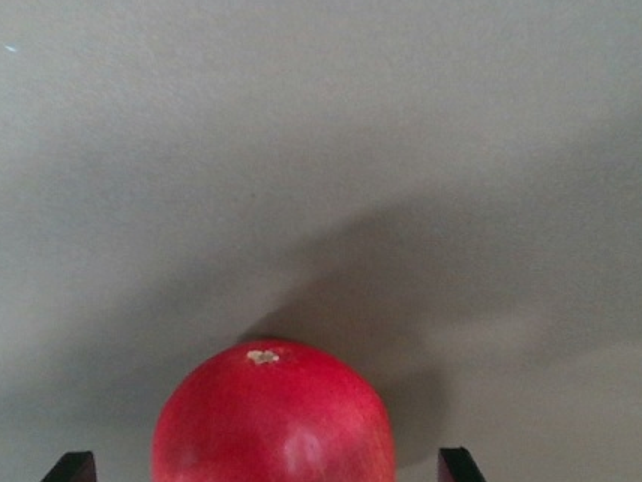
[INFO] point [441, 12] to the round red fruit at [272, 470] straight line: 131mm
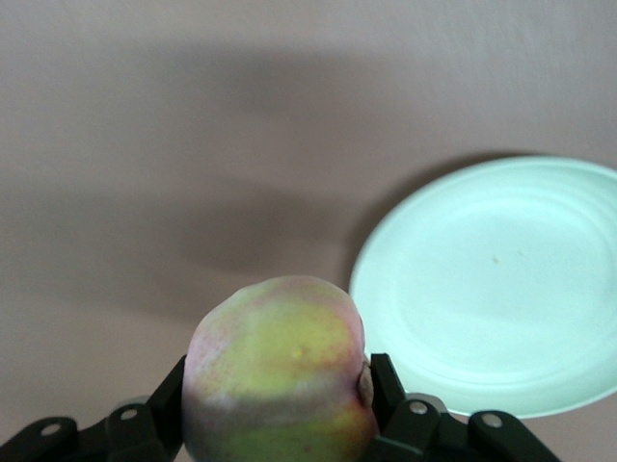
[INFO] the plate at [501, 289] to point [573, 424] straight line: 162mm
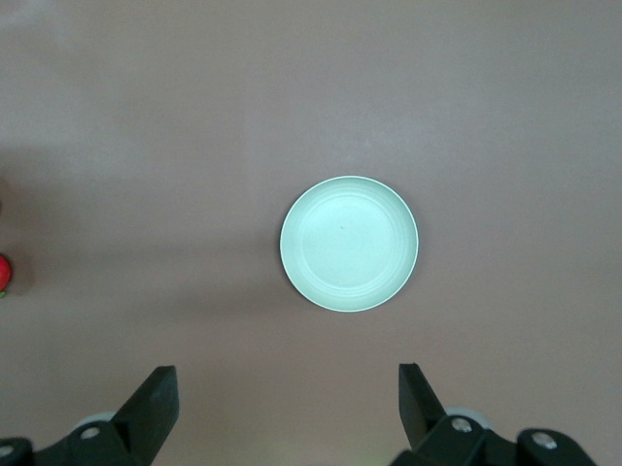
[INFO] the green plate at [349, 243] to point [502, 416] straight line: 424mm
